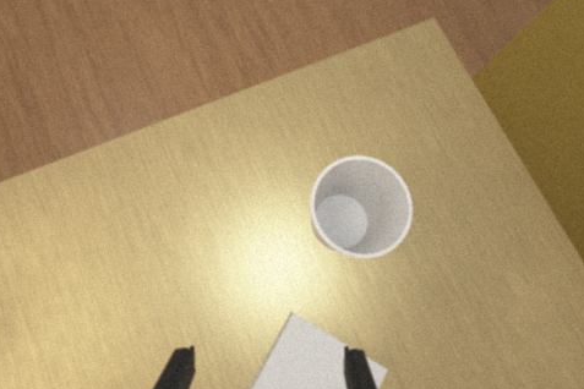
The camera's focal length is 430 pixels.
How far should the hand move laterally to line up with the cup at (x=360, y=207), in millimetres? 74 mm right
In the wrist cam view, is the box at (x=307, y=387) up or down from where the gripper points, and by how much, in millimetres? 168 mm down
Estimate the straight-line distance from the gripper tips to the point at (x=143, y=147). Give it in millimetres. approximately 355 mm
